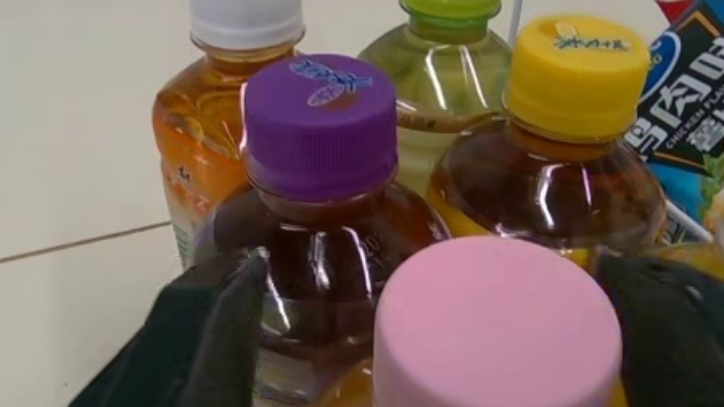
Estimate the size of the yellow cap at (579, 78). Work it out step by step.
Actual size ≈ 2.6 cm
Edge pixels: (512, 59), (639, 95)
Size in pixels = √((639 - 512)² + (95 - 59)²) = 132 px
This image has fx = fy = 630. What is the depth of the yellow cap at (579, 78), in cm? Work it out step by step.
Depth = focal length · actual size / size in pixels = 630 · 2.6 / 132 = 12.4 cm
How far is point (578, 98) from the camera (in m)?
0.124
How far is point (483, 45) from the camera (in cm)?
18.7
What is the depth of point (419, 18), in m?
0.181
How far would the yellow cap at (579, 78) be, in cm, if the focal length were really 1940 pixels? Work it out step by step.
Depth = focal length · actual size / size in pixels = 1940 · 2.6 / 132 = 38.2 cm
